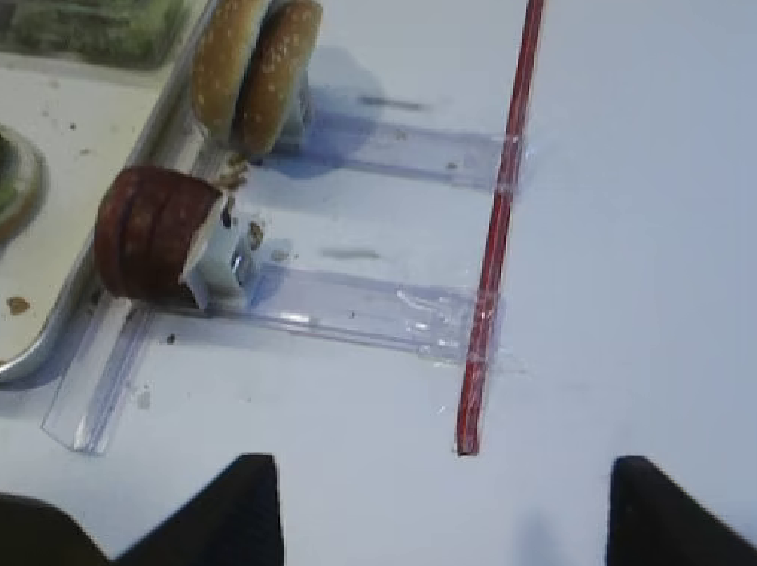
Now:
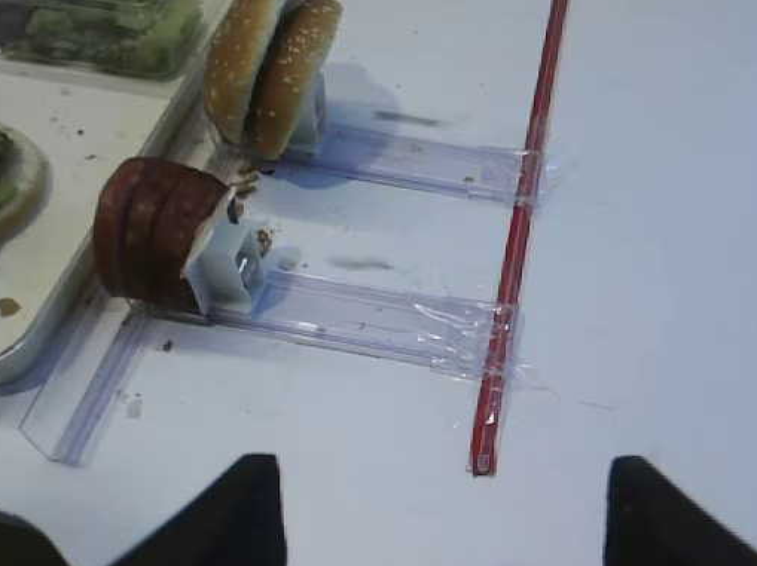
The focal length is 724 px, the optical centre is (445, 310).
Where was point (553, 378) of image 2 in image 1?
[531, 361]
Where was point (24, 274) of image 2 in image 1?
[30, 272]
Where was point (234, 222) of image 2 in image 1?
[227, 226]
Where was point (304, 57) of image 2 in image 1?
[286, 65]
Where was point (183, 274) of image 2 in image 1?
[182, 279]
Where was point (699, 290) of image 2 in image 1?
[669, 272]
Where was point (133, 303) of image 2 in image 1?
[135, 301]
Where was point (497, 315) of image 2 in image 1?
[478, 304]
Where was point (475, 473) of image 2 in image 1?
[459, 453]
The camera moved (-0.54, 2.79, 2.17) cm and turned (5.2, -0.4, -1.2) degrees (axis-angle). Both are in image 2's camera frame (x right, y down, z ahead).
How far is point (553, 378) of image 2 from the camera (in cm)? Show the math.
Match in image 1: (531, 361)
Lens distortion: small
With the camera's turn undone = (531, 361) rotated by (-5.2, 0.4, 1.2) degrees = (535, 430)
Shift in y = 430 - 378 = 52 px
Pixels from centre = 430 - 310 = 120 px
Depth = (focal length * move down - pixels from centre * move ahead) / shift = (724 * 2.79 - 120 * 2.17) / 52 = (2019.96 - 260.4) / 52 = 1759.56 / 52 = 33.8 cm
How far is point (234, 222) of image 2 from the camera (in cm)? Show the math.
Match in image 1: (227, 226)
Lens distortion: small
With the camera's turn undone = (227, 226) rotated by (-5.2, 0.4, 1.2) degrees = (235, 288)
Shift in y = 288 - 222 = 66 px
Pixels from centre = 288 - 310 = -22 px
Depth = (focal length * move down - pixels from centre * move ahead) / shift = (724 * 2.79 - (-22) * 2.17) / 66 = (2019.96 - (-47.74)) / 66 = 2067.7 / 66 = 31.3 cm
